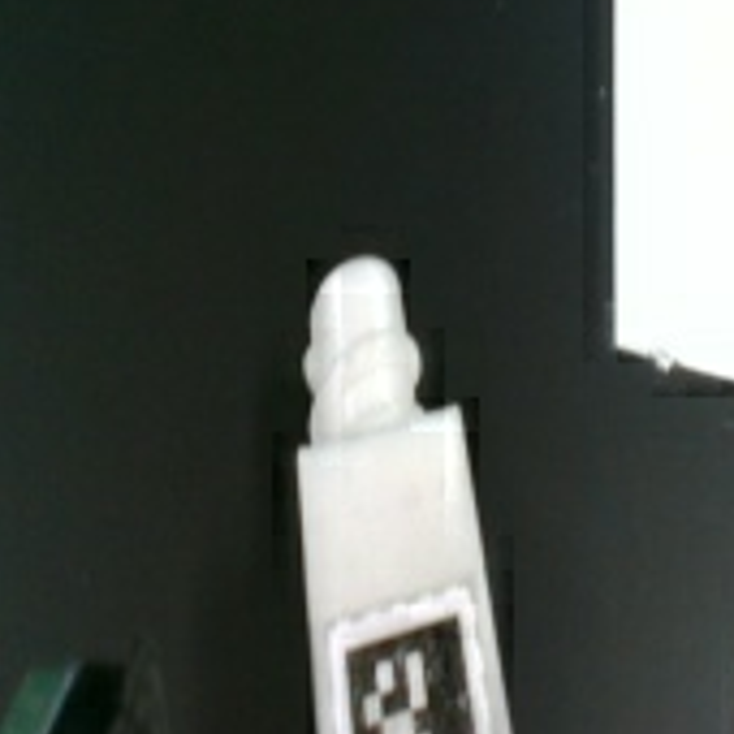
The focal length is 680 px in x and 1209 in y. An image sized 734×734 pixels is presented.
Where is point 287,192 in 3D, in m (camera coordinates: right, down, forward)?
(-0.021, -0.025, 0.177)

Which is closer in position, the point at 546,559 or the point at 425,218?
the point at 546,559

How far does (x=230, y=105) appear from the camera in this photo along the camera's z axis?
0.186 meters

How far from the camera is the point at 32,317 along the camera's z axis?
0.537 feet

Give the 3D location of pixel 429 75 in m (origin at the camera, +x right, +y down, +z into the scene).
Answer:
(0.018, -0.047, 0.192)

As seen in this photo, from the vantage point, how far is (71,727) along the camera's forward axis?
0.074 m

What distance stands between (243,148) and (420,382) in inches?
2.35

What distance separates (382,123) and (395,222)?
0.064ft

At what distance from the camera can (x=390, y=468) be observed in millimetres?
121

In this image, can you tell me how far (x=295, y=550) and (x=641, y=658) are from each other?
0.075m

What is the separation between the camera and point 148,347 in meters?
0.162

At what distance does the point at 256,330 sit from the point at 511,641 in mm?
71

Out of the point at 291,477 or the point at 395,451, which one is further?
the point at 291,477

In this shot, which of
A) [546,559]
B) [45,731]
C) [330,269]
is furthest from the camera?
[330,269]

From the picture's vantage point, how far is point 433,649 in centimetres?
11.1

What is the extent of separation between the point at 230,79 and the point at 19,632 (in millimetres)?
93

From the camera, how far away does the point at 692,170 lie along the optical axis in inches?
7.28

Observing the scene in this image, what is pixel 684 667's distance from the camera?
142 millimetres

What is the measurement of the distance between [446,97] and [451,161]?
0.044 ft

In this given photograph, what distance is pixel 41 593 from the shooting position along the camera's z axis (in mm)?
144

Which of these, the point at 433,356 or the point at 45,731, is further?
the point at 433,356

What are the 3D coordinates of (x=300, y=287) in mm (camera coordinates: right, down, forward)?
(-16, -11, 169)

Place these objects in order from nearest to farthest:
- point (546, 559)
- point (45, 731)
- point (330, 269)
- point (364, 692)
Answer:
point (45, 731) < point (364, 692) < point (546, 559) < point (330, 269)
